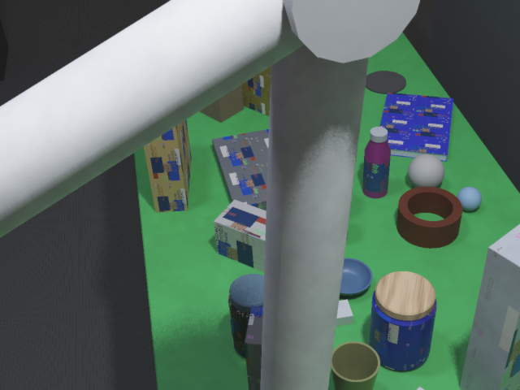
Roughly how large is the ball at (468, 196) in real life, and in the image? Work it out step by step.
Actual size: about 4.2 cm
Opposite edges: (464, 187), (475, 209)
Size in the image = sqrt((475 - 464)^2 + (209 - 187)^2) = 25 px
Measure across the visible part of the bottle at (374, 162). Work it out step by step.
Actual size: about 4.4 cm
Opposite edges: (364, 162), (389, 163)
Size in the image = sqrt((389 - 364)^2 + (163 - 162)^2) = 25 px
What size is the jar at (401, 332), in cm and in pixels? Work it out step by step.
Actual size: about 14.2 cm
Opposite edges: (399, 370), (406, 271)
Size in the image = sqrt((406 - 399)^2 + (370 - 271)^2) = 99 px
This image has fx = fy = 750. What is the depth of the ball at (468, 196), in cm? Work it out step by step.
Depth = focal length * actual size / size in the image = 750 * 4.2 / 25 = 126.0 cm
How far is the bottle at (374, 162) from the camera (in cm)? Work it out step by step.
Depth = focal length * actual size / size in the image = 750 * 4.4 / 25 = 132.0 cm
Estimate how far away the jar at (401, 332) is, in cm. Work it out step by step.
Depth = focal length * actual size / size in the image = 750 * 14.2 / 99 = 107.6 cm
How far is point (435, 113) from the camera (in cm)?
153.8
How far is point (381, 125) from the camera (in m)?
1.514
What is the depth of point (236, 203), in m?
1.256
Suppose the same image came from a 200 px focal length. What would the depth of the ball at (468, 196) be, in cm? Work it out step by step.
Depth = focal length * actual size / size in the image = 200 * 4.2 / 25 = 33.6 cm
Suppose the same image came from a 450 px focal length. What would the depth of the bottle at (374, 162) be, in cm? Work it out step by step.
Depth = focal length * actual size / size in the image = 450 * 4.4 / 25 = 79.2 cm
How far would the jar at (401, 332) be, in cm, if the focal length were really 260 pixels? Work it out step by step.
Depth = focal length * actual size / size in the image = 260 * 14.2 / 99 = 37.3 cm
